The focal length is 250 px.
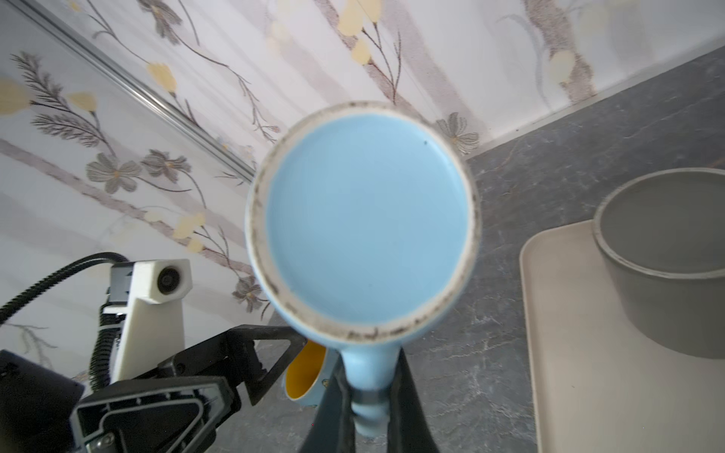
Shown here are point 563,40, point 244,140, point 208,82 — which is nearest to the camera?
point 563,40

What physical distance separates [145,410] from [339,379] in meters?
0.159

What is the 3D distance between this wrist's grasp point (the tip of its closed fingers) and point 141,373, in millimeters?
203

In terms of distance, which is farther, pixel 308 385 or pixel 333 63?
pixel 333 63

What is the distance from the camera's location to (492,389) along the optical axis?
27.3 cm

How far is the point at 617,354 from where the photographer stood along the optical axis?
8.66 inches

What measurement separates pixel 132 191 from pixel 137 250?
0.474 feet

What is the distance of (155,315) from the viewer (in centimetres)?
20.1

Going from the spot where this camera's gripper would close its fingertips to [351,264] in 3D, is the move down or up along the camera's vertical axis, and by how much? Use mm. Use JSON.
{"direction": "up", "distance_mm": 41}

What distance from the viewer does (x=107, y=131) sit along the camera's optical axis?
0.646m

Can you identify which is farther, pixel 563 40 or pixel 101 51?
pixel 101 51

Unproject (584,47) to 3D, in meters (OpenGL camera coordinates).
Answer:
(0.316, 0.236, -0.378)

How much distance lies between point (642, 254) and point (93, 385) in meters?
0.368

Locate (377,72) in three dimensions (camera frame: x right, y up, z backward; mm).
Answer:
(13, 266, -503)

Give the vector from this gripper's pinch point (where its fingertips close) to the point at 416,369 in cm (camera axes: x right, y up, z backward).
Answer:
(6.3, -14.2, -25.3)

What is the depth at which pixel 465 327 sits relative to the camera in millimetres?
331

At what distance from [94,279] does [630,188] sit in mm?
910

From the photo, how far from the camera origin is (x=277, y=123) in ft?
2.210

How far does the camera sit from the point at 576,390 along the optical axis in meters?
0.226

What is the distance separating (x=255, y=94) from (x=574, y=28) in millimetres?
632

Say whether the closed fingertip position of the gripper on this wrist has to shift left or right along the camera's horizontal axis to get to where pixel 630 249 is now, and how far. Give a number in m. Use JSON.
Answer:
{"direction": "right", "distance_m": 0.165}

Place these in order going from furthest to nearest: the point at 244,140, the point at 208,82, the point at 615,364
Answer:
the point at 244,140, the point at 208,82, the point at 615,364

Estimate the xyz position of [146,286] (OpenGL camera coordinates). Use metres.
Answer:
(-0.167, -0.048, -0.190)

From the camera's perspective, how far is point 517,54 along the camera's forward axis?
16.19 inches

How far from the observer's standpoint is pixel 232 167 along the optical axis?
32.34 inches

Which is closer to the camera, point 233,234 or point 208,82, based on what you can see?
point 208,82

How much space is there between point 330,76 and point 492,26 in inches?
12.08
